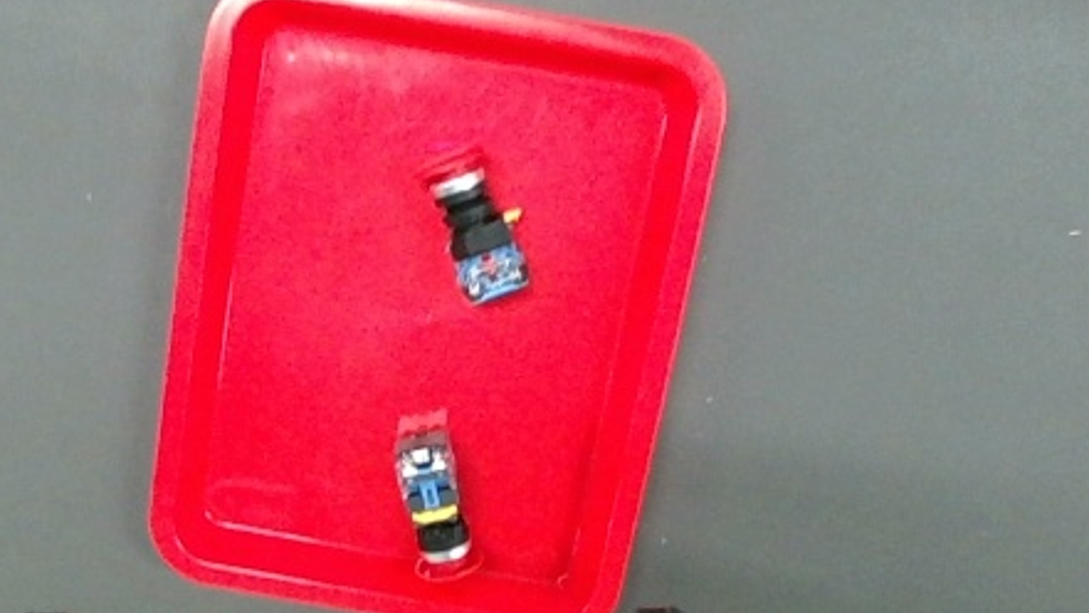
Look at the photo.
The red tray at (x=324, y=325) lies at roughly 54 cm from the camera.
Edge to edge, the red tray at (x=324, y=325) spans 26 cm.
